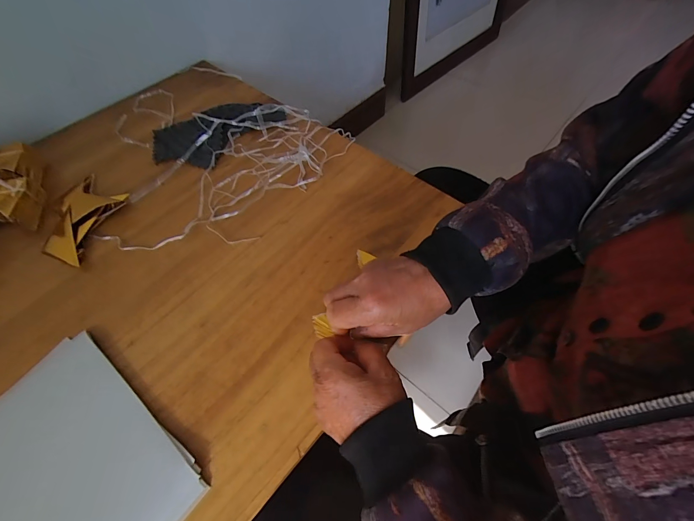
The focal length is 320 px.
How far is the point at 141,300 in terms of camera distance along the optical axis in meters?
0.375

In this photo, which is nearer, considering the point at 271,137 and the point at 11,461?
the point at 11,461

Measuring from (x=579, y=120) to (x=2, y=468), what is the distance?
632mm

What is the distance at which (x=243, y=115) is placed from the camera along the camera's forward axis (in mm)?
501

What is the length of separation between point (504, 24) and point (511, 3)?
0.340ft

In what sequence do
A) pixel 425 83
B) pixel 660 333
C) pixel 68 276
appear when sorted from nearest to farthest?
1. pixel 660 333
2. pixel 68 276
3. pixel 425 83

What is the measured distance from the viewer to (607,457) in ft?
0.506

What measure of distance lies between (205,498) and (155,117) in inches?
22.00

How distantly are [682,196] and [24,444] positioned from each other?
56.4 cm

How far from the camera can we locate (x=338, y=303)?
0.274 metres

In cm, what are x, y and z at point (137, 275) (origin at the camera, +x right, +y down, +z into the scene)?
(-26.1, 1.9, 39.3)

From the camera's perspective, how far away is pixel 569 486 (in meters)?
0.180

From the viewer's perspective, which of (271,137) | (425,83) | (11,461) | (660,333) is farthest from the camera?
(425,83)

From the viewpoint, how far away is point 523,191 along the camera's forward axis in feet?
0.900

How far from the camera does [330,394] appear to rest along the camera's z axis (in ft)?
0.815

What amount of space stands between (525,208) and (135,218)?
474 mm

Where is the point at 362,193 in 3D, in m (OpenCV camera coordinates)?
(0.023, -0.095, 0.447)

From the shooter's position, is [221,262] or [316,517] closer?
[316,517]

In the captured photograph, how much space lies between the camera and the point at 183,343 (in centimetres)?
34.5

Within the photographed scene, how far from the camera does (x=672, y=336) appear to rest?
158mm

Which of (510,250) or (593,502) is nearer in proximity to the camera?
(593,502)

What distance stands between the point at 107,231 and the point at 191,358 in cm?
22.7

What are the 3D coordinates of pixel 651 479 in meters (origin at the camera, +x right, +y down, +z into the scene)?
(0.131, 0.095, 0.136)
